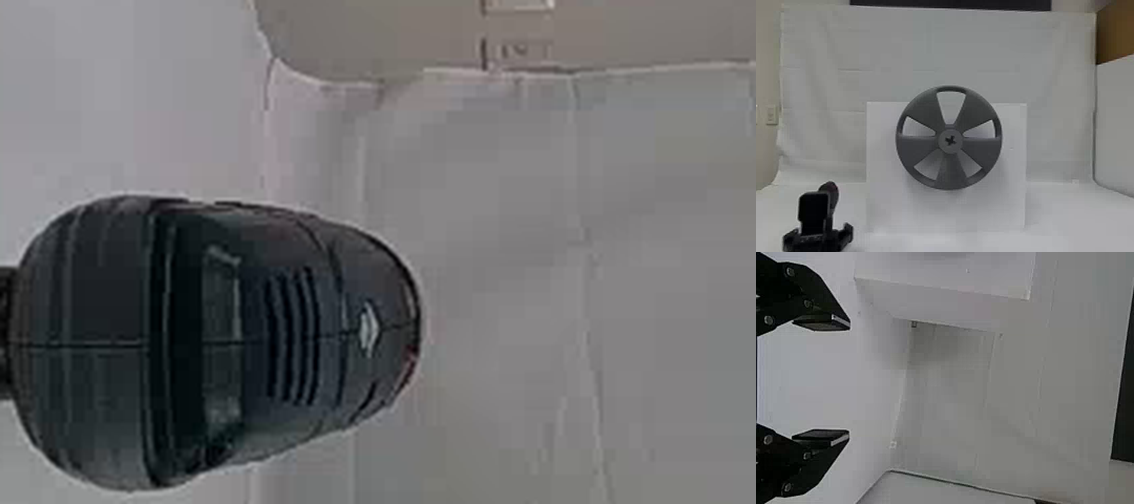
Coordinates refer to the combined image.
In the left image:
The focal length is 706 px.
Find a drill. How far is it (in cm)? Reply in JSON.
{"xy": [216, 342], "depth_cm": 9.3}
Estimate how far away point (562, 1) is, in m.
1.187
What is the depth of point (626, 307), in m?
0.846
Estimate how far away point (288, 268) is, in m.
0.108
